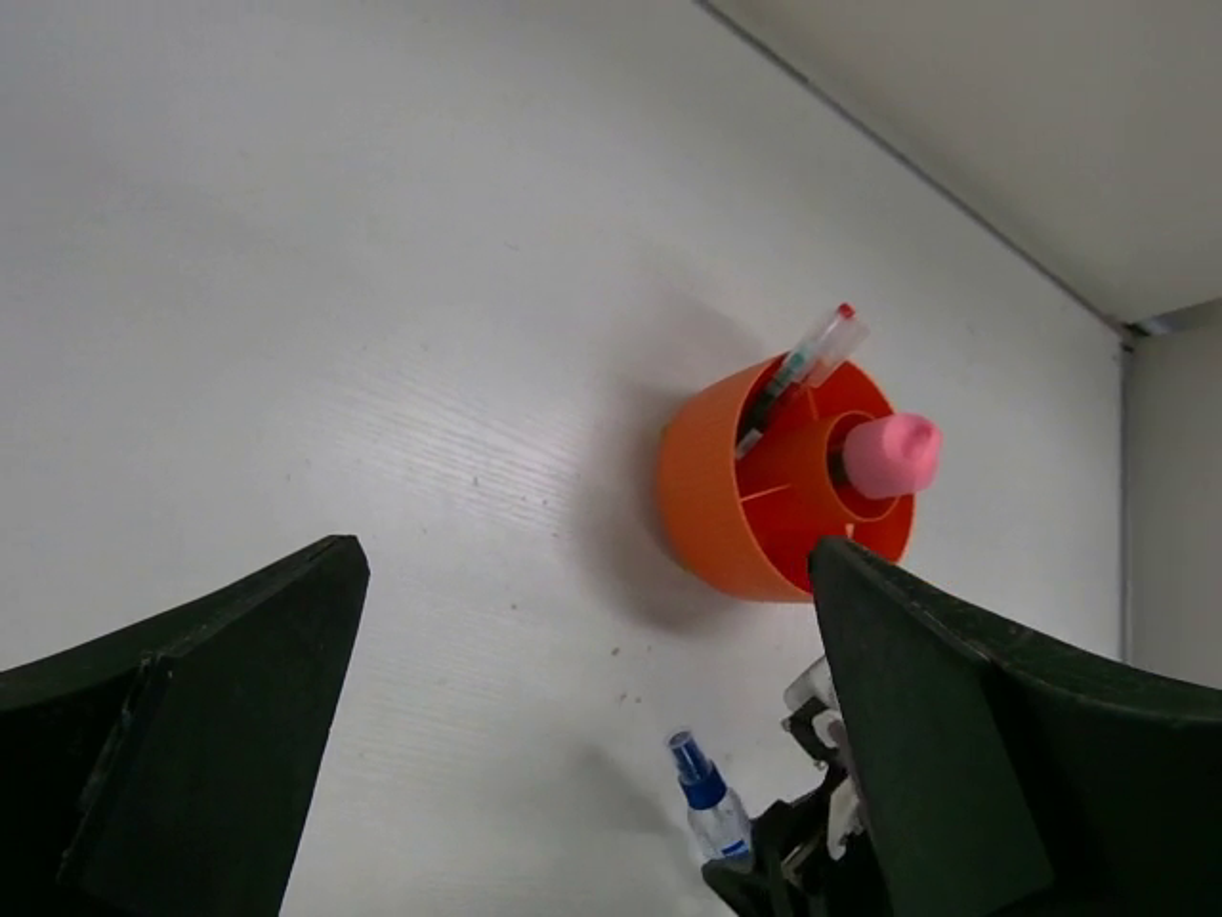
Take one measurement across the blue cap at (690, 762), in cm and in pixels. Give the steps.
Physical size ≈ 4.3 cm
Edge pixels: (676, 733), (712, 806)
Size in pixels = √((712 − 676)² + (806 − 733)²) = 81 px
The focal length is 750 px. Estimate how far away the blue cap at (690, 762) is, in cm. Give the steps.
Distance = focal length × physical size / size in pixels = 750 × 4.3 / 81 = 39.8 cm
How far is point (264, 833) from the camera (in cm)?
10.8
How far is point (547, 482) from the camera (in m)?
0.439
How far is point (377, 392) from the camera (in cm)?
39.6
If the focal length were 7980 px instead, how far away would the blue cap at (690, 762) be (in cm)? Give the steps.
Distance = focal length × physical size / size in pixels = 7980 × 4.3 / 81 = 423.6 cm
